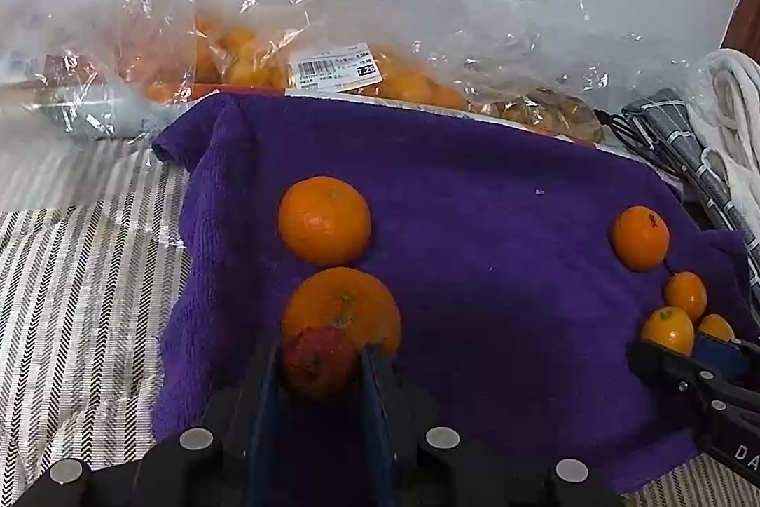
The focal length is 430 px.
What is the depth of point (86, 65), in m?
0.203
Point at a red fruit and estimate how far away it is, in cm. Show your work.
Pixel: (321, 356)
Endpoints: (285, 387), (351, 341)
Size in pixels = √((351 - 285)² + (387 - 341)²) = 80 px
Actual size ≈ 2.2 cm
Distance from the camera = focal length × actual size / size in pixels = 430 × 2.2 / 80 = 11.8 cm
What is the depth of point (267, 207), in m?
0.191
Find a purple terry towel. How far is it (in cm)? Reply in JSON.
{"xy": [520, 306], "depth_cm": 18.8}
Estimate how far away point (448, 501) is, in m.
0.063
